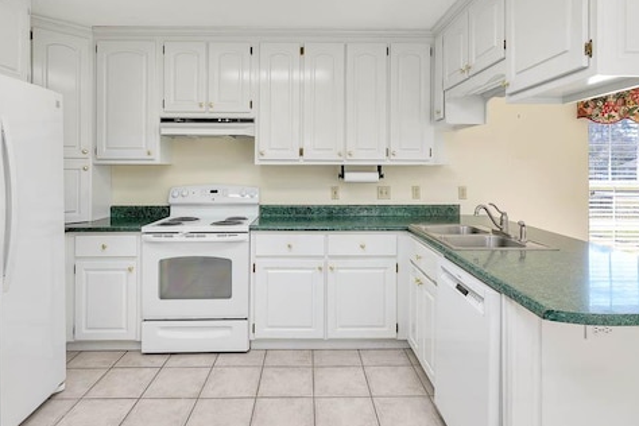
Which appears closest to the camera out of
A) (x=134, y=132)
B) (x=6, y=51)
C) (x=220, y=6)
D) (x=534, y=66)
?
(x=534, y=66)

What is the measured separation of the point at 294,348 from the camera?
3005 mm

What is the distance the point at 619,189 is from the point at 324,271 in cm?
282

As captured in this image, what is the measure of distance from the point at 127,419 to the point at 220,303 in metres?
0.89

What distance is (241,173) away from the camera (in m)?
3.38

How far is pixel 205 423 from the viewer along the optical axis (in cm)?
212

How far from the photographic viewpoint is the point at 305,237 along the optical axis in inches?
114

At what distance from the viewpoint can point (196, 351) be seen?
287cm

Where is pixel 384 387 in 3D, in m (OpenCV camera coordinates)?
(0.39, 1.03, 2.48)

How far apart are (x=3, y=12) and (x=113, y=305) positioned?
1.93m

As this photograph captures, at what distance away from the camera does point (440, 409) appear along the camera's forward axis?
2.09 m

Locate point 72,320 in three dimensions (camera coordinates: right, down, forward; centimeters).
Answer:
(-175, 75, 287)

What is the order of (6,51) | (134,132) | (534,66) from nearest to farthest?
(534,66) < (6,51) < (134,132)

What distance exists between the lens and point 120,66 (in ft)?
9.75

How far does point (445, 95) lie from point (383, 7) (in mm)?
756

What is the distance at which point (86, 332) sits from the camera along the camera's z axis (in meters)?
2.88

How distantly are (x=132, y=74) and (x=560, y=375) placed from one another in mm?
3163

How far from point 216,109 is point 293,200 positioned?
97 centimetres

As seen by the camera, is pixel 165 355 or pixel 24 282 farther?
pixel 165 355

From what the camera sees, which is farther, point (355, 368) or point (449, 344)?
point (355, 368)

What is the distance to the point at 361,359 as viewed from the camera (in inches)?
113

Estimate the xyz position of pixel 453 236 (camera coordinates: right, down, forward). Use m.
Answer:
(0.80, 0.14, 2.46)

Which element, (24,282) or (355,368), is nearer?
(24,282)
